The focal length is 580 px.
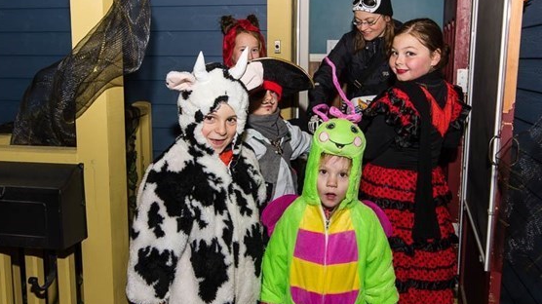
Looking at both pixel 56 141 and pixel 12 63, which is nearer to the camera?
pixel 56 141

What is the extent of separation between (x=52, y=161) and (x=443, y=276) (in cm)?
159

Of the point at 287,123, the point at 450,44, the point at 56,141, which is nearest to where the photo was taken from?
the point at 56,141

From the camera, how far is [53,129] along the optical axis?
87.3 inches

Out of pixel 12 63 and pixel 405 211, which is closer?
pixel 405 211

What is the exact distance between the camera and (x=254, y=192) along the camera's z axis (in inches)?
84.2

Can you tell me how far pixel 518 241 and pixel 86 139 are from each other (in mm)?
1512

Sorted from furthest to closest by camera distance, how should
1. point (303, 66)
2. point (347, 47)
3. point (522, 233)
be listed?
point (303, 66)
point (347, 47)
point (522, 233)

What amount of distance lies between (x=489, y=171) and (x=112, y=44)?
5.02 ft

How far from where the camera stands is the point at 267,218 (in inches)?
87.9

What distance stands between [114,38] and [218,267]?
87 cm

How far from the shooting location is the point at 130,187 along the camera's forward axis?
9.75ft

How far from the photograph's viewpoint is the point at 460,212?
3.59 m

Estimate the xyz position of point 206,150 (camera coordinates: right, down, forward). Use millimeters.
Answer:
(-217, -5, 1959)

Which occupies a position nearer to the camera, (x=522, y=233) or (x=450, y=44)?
(x=522, y=233)

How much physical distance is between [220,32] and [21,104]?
1599mm

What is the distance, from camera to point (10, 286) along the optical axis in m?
2.26

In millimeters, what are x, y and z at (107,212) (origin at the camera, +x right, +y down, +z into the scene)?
(-574, 214, 2053)

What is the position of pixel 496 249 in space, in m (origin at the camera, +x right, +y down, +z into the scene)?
(0.88, 0.38, 2.26)

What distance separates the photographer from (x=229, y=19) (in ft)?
10.3

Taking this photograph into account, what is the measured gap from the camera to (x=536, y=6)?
2.73 metres

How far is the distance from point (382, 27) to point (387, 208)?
1.09 metres

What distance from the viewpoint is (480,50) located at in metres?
2.83
